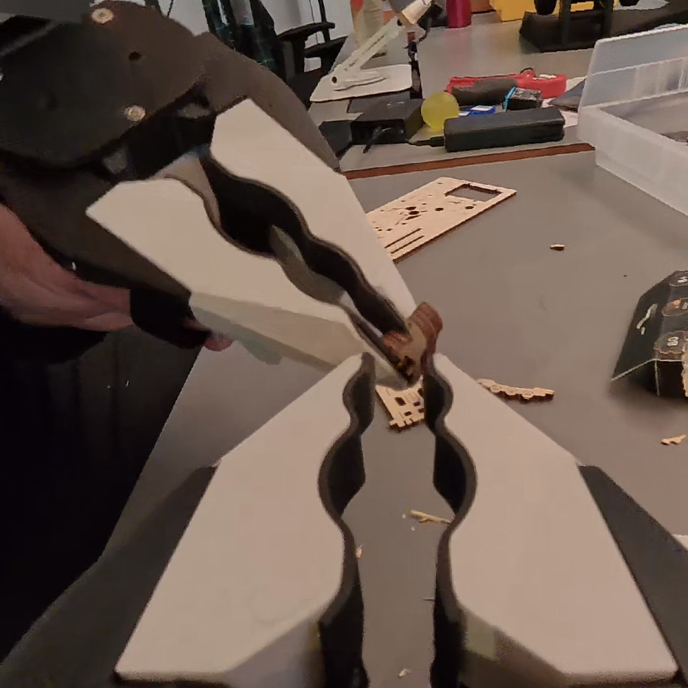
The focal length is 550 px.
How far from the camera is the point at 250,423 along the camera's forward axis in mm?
307

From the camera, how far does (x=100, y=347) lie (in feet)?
1.26

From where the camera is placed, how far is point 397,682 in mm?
174

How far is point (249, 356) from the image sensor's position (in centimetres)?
36.4

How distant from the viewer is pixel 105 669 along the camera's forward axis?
0.06 m

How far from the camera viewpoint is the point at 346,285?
17.4cm

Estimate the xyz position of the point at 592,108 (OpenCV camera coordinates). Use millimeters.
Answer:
(231, -210, 516)

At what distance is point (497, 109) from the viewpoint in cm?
75.8

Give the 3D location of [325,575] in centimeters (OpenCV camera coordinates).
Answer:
(-0.2, 3.2, 7.2)

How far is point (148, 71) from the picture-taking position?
192mm

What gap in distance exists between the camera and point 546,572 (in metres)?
0.07
